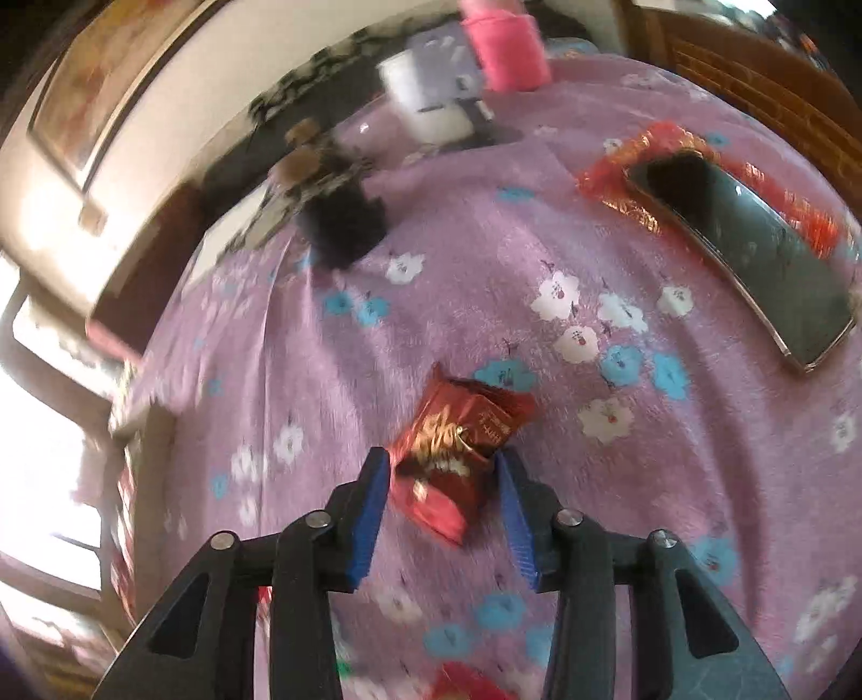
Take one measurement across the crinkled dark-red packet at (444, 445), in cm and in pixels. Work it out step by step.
Physical span ≈ 3.7 cm
Opposite edges: (407, 425), (492, 470)
Span in the image = √((492 − 407)² + (470 − 425)²) = 96 px
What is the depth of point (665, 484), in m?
0.093
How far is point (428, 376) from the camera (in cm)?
15.8
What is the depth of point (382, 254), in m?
0.215
